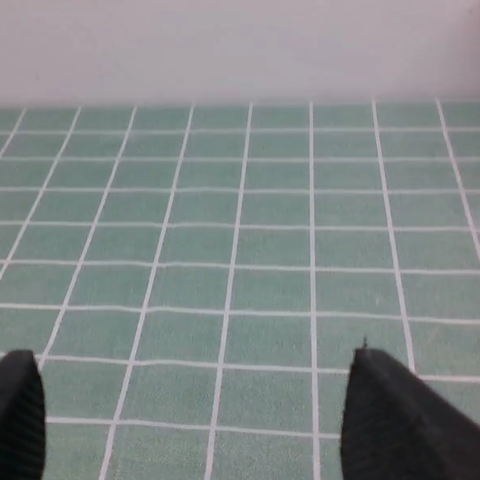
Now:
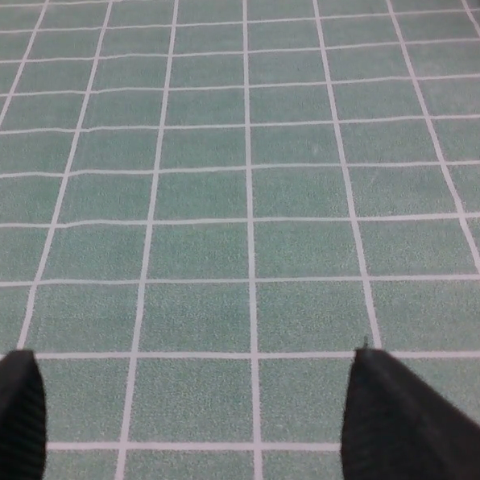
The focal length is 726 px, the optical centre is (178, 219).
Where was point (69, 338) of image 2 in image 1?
[144, 479]
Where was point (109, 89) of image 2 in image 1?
[185, 223]
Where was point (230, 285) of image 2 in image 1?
[294, 436]
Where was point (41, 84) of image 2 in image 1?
[122, 214]
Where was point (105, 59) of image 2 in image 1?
[181, 191]
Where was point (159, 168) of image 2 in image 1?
[230, 308]
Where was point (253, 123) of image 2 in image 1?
[318, 266]
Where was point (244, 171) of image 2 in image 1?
[309, 316]
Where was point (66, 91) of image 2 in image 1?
[145, 222]
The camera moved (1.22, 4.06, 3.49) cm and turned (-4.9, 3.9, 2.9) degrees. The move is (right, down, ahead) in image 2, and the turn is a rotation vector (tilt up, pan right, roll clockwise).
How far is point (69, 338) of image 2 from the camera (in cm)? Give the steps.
In image 1: (144, 479)
Lens distortion: small
With the camera's turn undone = (144, 479) rotated by (4.9, -3.9, -2.9) degrees = (107, 415)
Parallax in y = 415 - 338 = 77 px
Pixels from centre = 415 - 219 = 196 px
Depth = (focal length * move down - pixels from centre * move ahead) / parallax = (726 * 4.06 - 196 * 3.49) / 77 = (2947.56 - 684.04) / 77 = 2263.52 / 77 = 29.4 cm
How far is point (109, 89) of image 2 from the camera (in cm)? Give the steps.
In image 1: (185, 223)
Lens distortion: small
With the camera's turn undone = (185, 223) rotated by (4.9, -3.9, -2.9) degrees = (134, 162)
Parallax in y = 162 - 89 = 73 px
Pixels from centre = 162 - 219 = -57 px
Depth = (focal length * move down - pixels from centre * move ahead) / parallax = (726 * 4.06 - (-57) * 3.49) / 73 = (2947.56 - (-198.93)) / 73 = 3146.49 / 73 = 43.1 cm
